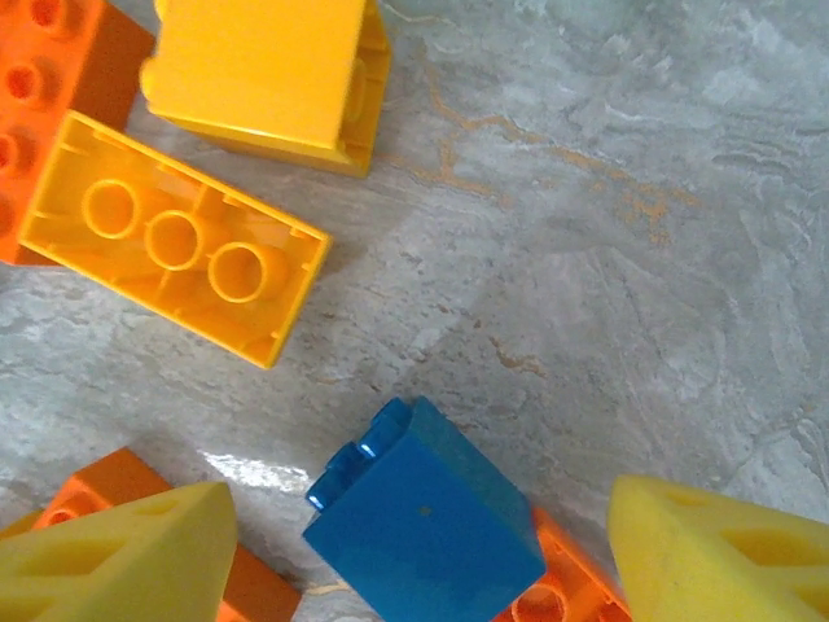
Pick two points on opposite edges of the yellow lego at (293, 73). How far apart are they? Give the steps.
Real size: about 4.9 cm
Edges: (157, 48), (384, 91)
Size in pixels = sqrt((384 - 157)^2 + (91 - 48)^2) = 231 px
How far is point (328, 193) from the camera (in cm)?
12.7
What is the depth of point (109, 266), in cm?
11.2
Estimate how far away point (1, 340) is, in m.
0.138
